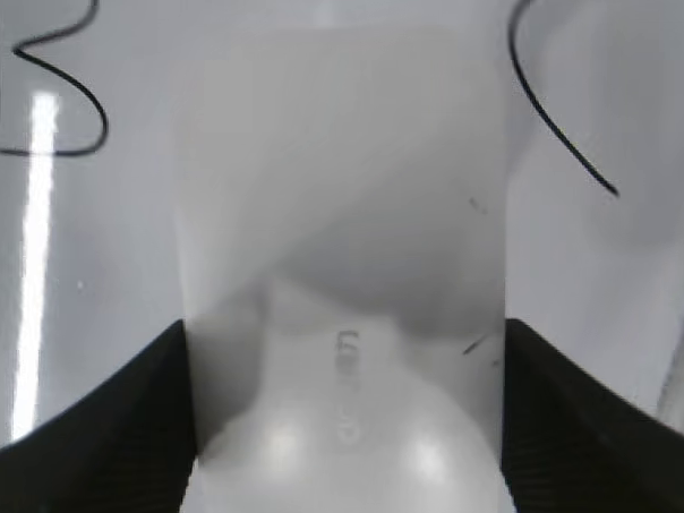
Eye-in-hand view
Please tell me the depth of the spot at pixel (9, 118) as seen from the camera. Answer in centimetres. No need to be exact. Reply in plain English.

Looking through the camera, the spot at pixel (9, 118) is about 23 centimetres away.

Answer this for the image: the spot at pixel (648, 301) closer to the camera than the spot at pixel (41, 463)? (yes/no)

no

Need depth of the spot at pixel (16, 284) from the camera. Answer in centimetres. No need to be exact. Reply in plain English.

Looking through the camera, the spot at pixel (16, 284) is about 25 centimetres away.

Let me check the distance from the spot at pixel (352, 275) to the spot at pixel (16, 284). Answer in centimetres. No need to be exact. Reply in plain English.

Measured point to point, the spot at pixel (352, 275) and the spot at pixel (16, 284) are 20 centimetres apart.

